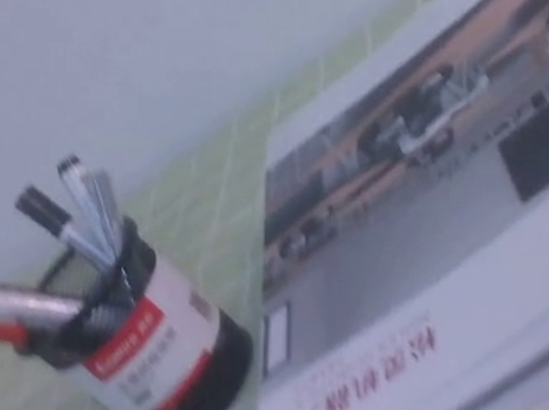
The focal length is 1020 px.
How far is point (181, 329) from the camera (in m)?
0.546
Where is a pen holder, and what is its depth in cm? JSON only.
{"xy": [157, 353], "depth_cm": 53.7}
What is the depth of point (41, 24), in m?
0.826
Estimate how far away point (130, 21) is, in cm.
82.0
